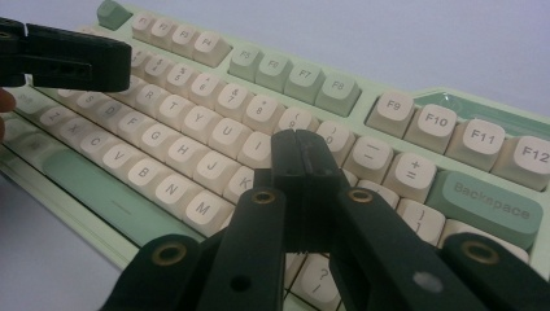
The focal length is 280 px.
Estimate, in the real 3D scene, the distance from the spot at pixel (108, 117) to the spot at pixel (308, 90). 11.0 cm
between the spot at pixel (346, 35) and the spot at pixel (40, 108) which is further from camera the spot at pixel (346, 35)
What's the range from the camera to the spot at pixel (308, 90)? 14.3 cm
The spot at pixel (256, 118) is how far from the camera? 13.9 cm
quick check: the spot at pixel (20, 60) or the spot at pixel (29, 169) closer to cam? the spot at pixel (20, 60)
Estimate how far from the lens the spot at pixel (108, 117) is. 15.5 cm
